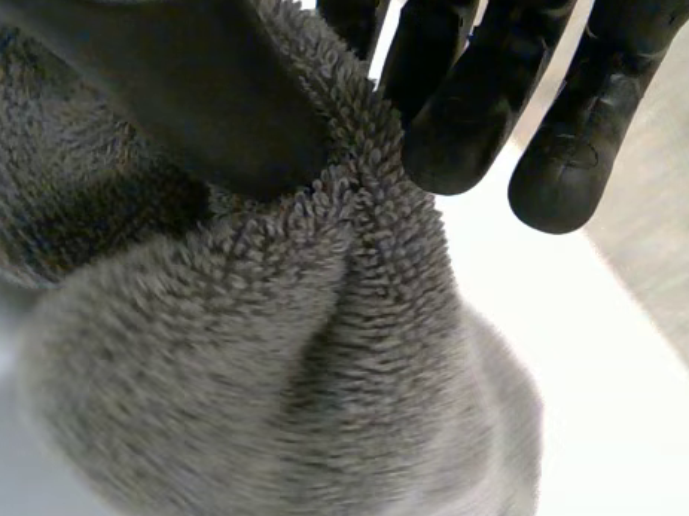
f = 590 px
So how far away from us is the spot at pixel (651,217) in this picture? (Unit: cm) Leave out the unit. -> 60.2
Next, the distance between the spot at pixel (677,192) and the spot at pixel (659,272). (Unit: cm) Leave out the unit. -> 9.3
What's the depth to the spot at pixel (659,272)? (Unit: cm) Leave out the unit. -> 61.7
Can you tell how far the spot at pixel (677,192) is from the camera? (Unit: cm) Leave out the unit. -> 57.3
